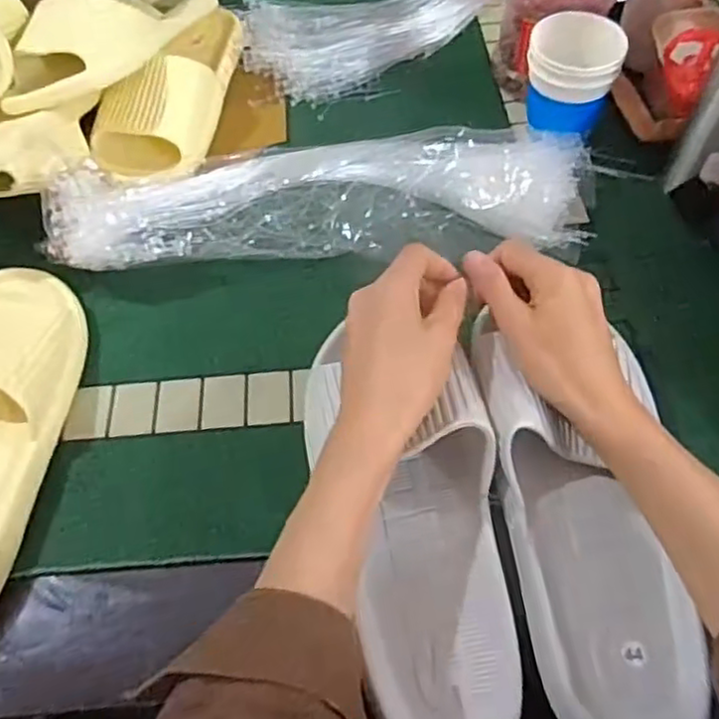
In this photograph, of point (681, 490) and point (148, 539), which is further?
point (148, 539)

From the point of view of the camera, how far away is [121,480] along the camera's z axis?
45.6 cm

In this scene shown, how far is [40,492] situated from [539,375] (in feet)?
1.036

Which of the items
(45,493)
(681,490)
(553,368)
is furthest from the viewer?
(45,493)

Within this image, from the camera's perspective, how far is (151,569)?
0.428m

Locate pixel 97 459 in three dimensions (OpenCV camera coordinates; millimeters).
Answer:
(-171, 62, 458)

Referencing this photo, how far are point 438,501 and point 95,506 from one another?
0.216m

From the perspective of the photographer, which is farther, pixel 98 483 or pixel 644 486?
pixel 98 483

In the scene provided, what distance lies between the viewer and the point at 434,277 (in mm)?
430

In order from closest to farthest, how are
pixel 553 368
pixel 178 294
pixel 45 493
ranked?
pixel 553 368, pixel 45 493, pixel 178 294

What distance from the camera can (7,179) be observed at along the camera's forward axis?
495 millimetres

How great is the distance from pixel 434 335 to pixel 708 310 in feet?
0.792

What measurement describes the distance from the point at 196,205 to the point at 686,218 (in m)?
0.387

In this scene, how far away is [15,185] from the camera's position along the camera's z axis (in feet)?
1.634

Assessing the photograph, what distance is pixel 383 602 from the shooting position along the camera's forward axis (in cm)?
39.2

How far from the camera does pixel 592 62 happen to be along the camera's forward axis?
518 millimetres

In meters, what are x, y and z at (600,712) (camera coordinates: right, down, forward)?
(0.119, 0.171, 0.359)

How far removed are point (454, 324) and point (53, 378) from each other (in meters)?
0.269

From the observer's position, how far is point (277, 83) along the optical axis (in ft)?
2.063

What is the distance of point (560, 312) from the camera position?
40.5 cm

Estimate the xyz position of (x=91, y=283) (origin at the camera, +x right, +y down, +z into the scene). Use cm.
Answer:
(-20.4, -6.1, 52.0)

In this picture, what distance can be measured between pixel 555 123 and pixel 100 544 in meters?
0.463
